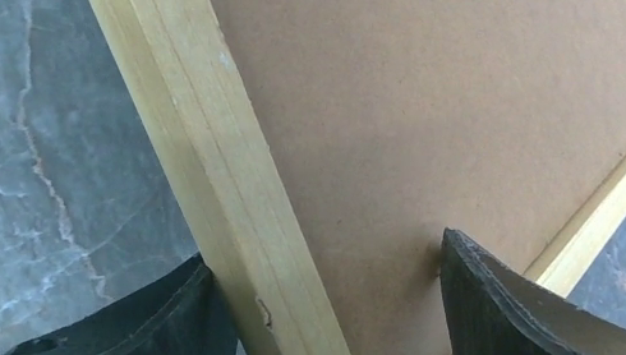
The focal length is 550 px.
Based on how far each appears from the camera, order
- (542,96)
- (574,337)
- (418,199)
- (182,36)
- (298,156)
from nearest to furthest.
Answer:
1. (574,337)
2. (182,36)
3. (298,156)
4. (418,199)
5. (542,96)

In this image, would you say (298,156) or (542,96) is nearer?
(298,156)

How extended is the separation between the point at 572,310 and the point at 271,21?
0.090 metres

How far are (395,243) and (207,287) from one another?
5.8cm

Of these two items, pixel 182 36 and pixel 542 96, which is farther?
pixel 542 96

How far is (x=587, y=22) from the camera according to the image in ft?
0.740

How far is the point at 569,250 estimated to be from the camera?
195 millimetres

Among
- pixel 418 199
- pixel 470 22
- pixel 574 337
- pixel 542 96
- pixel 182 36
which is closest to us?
pixel 574 337

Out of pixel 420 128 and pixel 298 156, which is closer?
pixel 298 156

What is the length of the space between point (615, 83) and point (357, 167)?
16.3cm

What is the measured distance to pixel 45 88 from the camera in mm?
183

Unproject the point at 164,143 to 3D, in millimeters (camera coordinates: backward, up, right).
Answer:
(-107, 6, -28)

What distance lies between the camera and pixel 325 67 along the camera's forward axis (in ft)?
0.458

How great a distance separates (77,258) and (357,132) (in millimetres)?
107

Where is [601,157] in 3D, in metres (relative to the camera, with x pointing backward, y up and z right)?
(-0.226, 0.008, 0.122)

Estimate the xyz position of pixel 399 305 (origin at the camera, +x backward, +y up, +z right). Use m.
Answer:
(-0.147, -0.034, 0.023)

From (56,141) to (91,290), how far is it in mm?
51

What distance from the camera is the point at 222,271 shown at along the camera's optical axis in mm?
113

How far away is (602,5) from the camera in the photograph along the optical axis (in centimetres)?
23.5

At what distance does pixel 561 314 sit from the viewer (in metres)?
0.086

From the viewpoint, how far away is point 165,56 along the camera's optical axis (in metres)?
0.100

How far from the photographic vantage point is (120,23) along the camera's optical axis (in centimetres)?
10.1

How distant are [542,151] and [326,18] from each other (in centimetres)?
10.2
